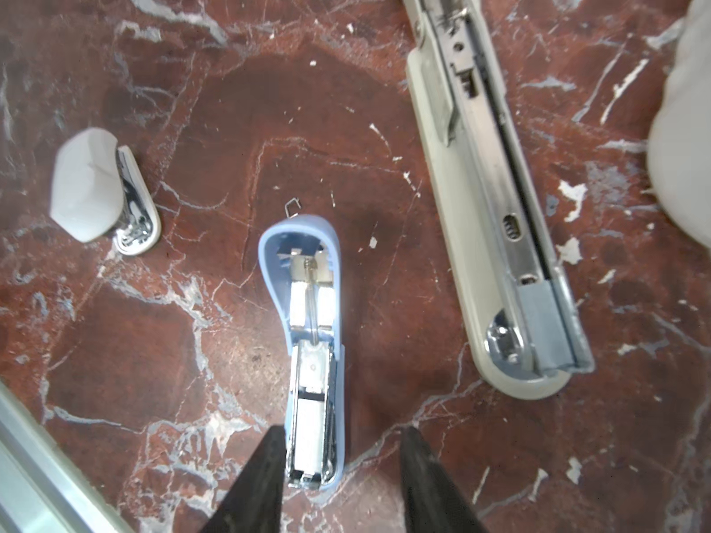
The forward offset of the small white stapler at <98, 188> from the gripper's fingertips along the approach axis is 78 mm.
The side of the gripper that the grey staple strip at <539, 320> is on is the right.
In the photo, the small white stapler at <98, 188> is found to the left of the gripper.
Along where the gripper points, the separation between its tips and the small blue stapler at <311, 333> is 37 mm.
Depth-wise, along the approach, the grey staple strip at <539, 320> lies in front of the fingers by 18 mm.
